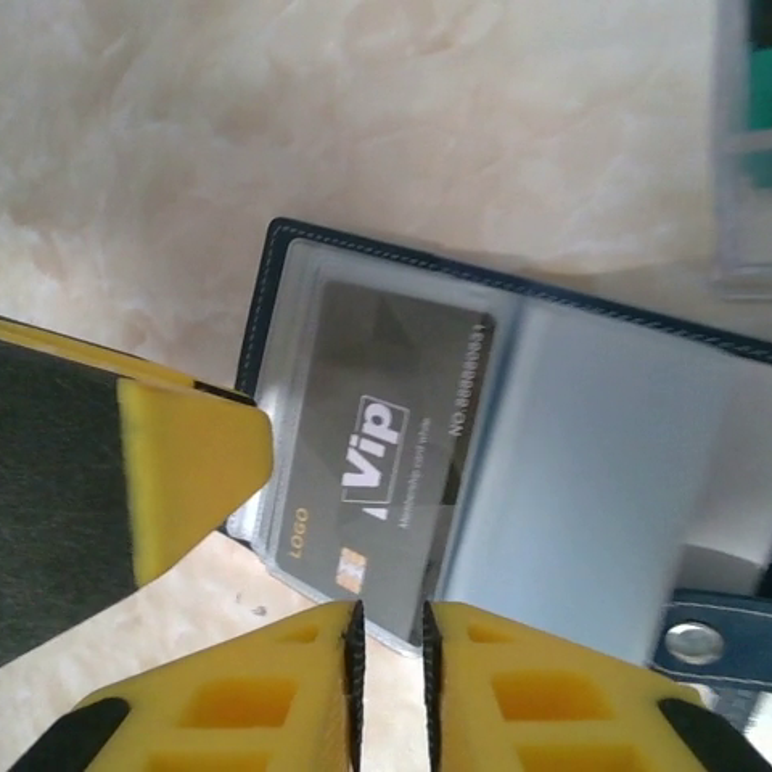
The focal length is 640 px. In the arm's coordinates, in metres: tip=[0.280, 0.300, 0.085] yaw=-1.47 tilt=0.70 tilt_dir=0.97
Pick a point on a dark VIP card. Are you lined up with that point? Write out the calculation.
Dark VIP card: pixel (396, 362)
Going straight down, the gripper lands at: (537, 541)
Error right in the image ≈ -0.038 m
Error up in the image ≈ 0.041 m
Image right, in the arm's axes = (cos(yaw), sin(yaw)) = (cos(-1.47), sin(-1.47)) = (0.101, -0.995)
Image up, in the arm's axes = (-sin(yaw), cos(yaw)) = (0.995, 0.101)
Move = error right × image right + error up × image up = -0.038 × (0.101, -0.995) + 0.041 × (0.995, 0.101) = (0.037, 0.042) m
Goal = tip + move = (0.280, 0.300) + (0.037, 0.042) = (0.317, 0.342) m
Length of the move = √(0.037² + 0.042²) = 0.056 m
Lined up (within 0.02 m)? 0.056 ≥ 0.02, so no
